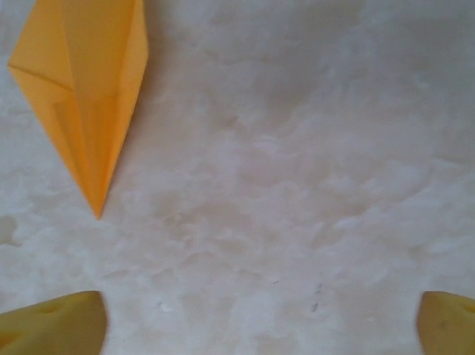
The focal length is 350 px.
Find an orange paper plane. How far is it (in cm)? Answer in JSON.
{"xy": [78, 60], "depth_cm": 25.2}
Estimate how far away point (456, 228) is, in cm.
24.4
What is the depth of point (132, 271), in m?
0.273
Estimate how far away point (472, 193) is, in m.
0.245
